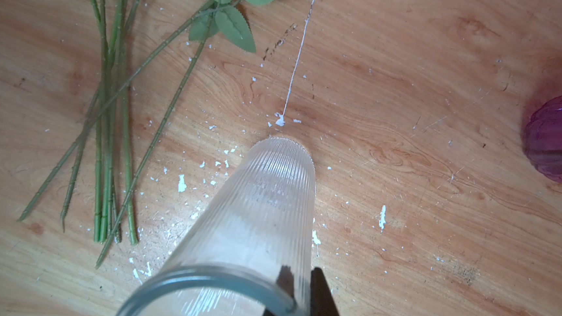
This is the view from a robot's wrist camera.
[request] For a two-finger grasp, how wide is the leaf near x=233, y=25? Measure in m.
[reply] 0.029 m
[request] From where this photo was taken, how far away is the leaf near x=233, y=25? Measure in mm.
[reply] 257 mm
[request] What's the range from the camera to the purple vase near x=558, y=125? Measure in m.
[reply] 0.248 m
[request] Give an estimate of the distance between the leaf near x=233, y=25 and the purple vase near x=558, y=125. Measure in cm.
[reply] 38.9 cm
